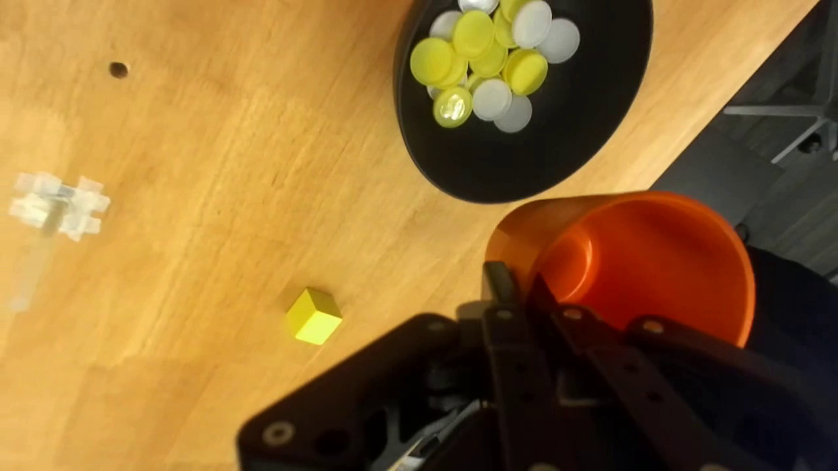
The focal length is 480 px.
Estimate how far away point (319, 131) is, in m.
0.34
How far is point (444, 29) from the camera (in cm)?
32.2
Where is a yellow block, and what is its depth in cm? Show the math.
Pixel: (312, 318)
Edges: (296, 338), (331, 296)
Apparent span = √((331 - 296)² + (338 - 296)²) = 55 px
Real span ≈ 4.7 cm
Distance from the camera = focal length × real span / apparent span = 480 × 4.7 / 55 = 41.0 cm
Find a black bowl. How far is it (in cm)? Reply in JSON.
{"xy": [487, 165], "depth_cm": 37.3}
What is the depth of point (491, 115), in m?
0.38
